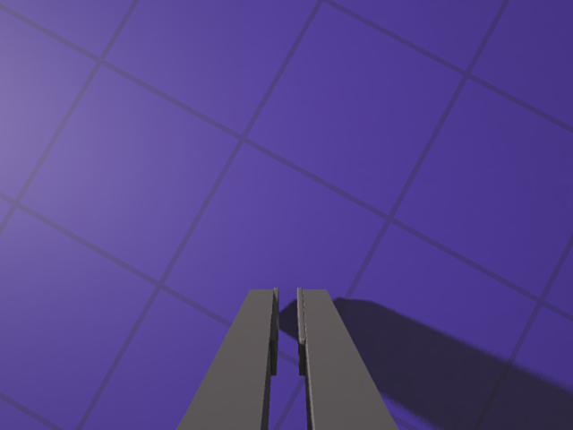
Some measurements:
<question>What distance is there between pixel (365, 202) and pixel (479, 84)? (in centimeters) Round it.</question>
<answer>5 centimeters</answer>
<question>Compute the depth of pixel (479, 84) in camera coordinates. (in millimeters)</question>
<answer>92 millimeters</answer>
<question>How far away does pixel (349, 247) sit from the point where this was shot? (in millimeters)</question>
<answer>89 millimeters</answer>
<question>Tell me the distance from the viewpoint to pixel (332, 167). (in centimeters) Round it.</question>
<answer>9 centimeters</answer>
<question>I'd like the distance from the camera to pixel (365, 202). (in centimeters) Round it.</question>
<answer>9 centimeters</answer>
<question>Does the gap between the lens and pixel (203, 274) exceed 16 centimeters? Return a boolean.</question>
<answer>False</answer>
